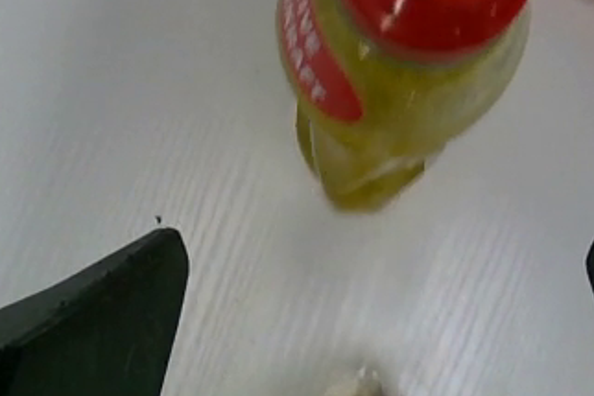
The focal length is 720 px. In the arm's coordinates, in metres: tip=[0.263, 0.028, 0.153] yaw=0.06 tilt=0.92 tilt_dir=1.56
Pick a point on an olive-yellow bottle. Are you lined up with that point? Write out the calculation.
Olive-yellow bottle: pixel (401, 28)
Spot straight below the gripper: (365, 228)
Error right in the picture ≈ -0.004 m
Error up in the picture ≈ 0.035 m
Picture right, in the arm's axes = (cos(yaw), sin(yaw)) = (cos(0.06), sin(0.06)) = (0.998, 0.060)
Picture up, in the arm's axes = (-sin(yaw), cos(yaw)) = (-0.060, 0.998)
Move = error right · picture right + error up · picture up = -0.004 · (0.998, 0.060) + 0.035 · (-0.060, 0.998) = (-0.006, 0.035) m
New position = tip + move = (0.263, 0.028) + (-0.006, 0.035) = (0.257, 0.063) m
Length of the move = √((-0.006)² + 0.035²) = 0.036 m
Lined up (within 0.02 m)? 0.036 ≥ 0.02, so no
